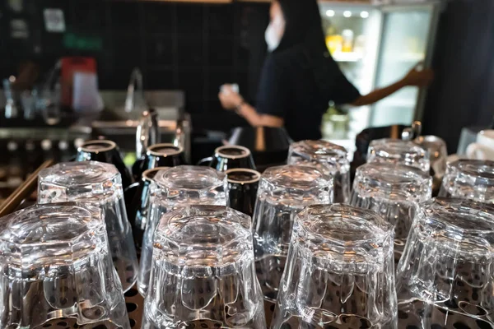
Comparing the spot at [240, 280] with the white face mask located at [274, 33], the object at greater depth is the white face mask located at [274, 33].
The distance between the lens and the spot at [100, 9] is 301 cm.
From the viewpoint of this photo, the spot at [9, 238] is 91 cm away.
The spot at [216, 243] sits 91 cm from the camera.
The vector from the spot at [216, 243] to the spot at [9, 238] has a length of 28 cm.
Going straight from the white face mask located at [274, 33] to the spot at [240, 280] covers 149 cm.
